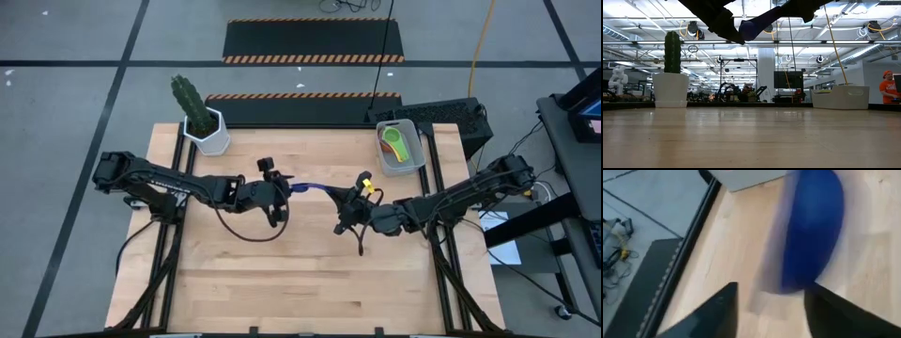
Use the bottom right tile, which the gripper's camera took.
Fingers up or down in cam image for the bowl at (814, 218):
Up
the bowl at (814, 218) left-right relation to gripper:
Right
